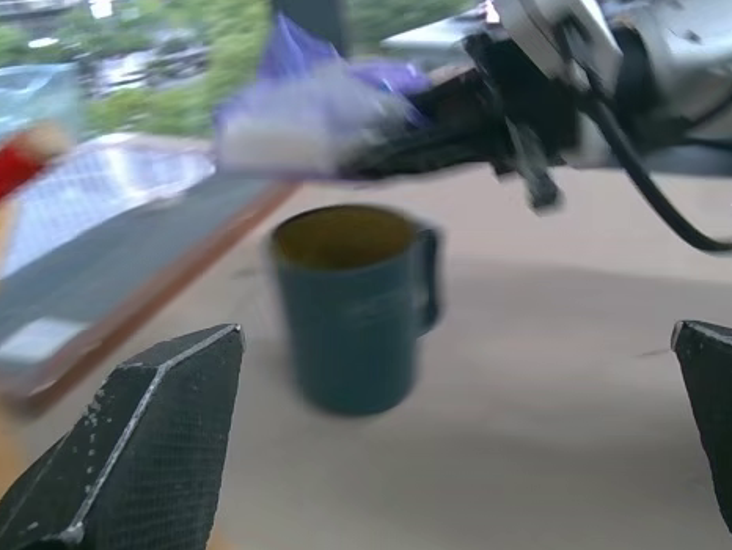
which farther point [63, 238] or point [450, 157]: point [63, 238]
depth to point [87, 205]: 57.3 cm
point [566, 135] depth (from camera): 27.0 cm
